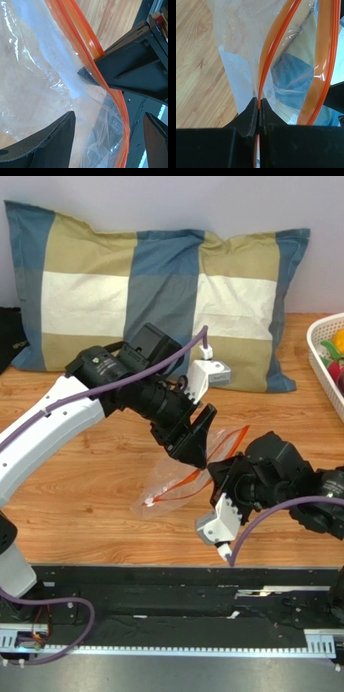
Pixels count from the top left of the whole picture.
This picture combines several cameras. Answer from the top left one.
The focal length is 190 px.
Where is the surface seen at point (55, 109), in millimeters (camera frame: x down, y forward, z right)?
(51, 386, -53)

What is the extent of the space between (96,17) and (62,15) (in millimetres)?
220

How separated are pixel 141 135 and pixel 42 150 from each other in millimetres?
416

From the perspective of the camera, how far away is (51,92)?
375 mm

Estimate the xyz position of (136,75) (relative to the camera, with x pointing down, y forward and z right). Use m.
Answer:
(-0.008, 0.169, 0.048)

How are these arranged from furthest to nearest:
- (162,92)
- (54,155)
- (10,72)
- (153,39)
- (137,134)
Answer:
(137,134)
(10,72)
(162,92)
(153,39)
(54,155)

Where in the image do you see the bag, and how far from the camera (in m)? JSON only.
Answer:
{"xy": [5, 80], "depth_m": 0.344}

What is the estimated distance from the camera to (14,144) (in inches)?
3.50

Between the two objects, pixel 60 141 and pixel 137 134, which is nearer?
pixel 60 141

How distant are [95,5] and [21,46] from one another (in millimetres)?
159

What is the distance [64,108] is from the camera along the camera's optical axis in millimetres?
387

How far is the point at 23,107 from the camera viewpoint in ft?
1.186

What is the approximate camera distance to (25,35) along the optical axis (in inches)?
13.54

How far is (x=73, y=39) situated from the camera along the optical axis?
0.184m

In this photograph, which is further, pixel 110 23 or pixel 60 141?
pixel 110 23

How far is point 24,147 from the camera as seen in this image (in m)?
0.083

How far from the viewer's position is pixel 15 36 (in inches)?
13.29

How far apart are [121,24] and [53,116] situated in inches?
9.17
